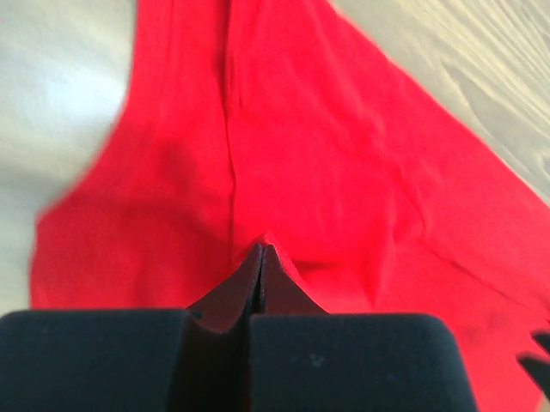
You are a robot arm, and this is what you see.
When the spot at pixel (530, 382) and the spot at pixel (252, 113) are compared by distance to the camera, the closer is the spot at pixel (252, 113).
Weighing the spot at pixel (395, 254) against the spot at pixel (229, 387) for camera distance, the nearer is the spot at pixel (229, 387).
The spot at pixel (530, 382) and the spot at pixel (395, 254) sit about 33.1 cm from each other.
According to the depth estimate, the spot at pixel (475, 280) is 33.8 cm from the camera.
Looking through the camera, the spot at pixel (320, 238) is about 24.2 cm away.
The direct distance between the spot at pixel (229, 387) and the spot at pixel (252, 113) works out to 17.2 cm.
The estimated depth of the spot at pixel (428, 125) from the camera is 27.1 cm.
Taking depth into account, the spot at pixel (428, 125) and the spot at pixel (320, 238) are 13.1 cm apart.
